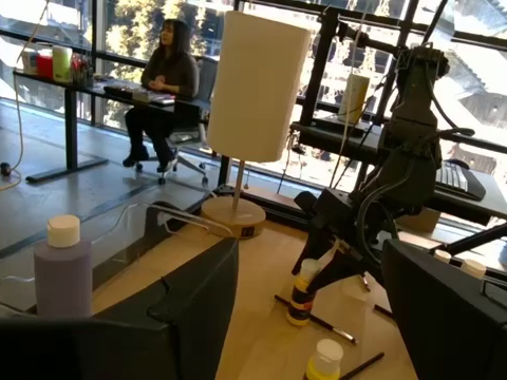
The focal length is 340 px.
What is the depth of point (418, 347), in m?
0.084
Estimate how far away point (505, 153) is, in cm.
306.6
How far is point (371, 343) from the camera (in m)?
0.497
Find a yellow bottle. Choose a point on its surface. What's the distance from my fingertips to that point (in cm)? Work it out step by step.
Where the fingertips would meet: pixel (309, 253), depth ≈ 11.0 cm
Yellow bottle: pixel (327, 360), depth ≈ 33.0 cm
Ahead = object depth − fingertip depth = 33.0 − 11.0 = 22.0 cm
Right of the fingertips ≈ 3.8 cm
Down from the fingertips ≈ 14.3 cm
Distance = √(ahead² + right² + down²) = √(22.0² + 3.8² + 14.3²) = 26.5 cm
